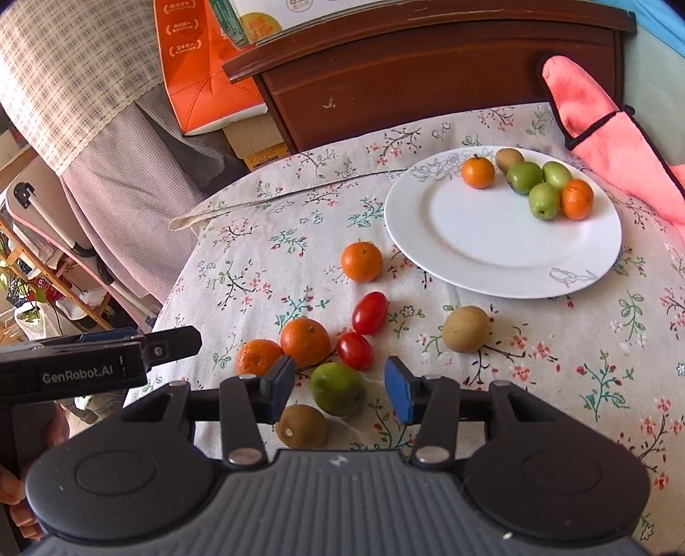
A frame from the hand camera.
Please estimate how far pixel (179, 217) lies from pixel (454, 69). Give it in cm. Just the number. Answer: 40.0
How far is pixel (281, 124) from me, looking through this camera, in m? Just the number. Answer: 0.354
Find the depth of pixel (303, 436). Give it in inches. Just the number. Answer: 6.1
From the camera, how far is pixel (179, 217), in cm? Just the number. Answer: 40.5
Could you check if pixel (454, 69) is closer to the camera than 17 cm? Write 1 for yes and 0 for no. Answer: 0
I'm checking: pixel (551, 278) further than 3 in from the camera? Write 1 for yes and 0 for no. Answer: 1
